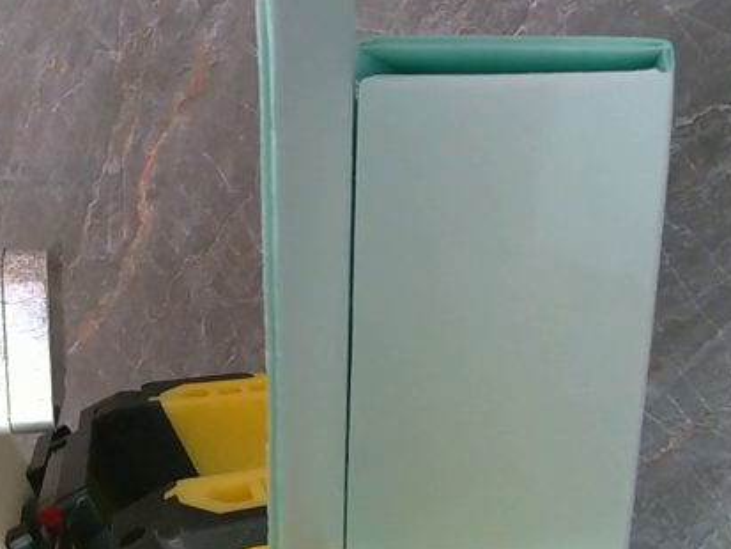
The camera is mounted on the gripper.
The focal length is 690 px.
**Question:** Do you think the paper box at (x=512, y=346) or the spot at (x=216, y=548) is closer to the camera?
**Answer:** paper box at (x=512, y=346)

**Question:** Depth estimate for the spot at (x=25, y=107), please. In cm, please. Number only.
**Answer:** 35

**Question:** Find the depth of the spot at (x=416, y=181). In cm, please. Number only.
**Answer:** 10

**Question:** If I drew a straight line from the paper box at (x=512, y=346) to the spot at (x=669, y=9), how long would it be? In cm, please. Number only.
**Answer:** 12

**Question:** The spot at (x=669, y=9) is less than 40 centimeters from camera, true? Write 1 for yes and 0 for no.
**Answer:** 1

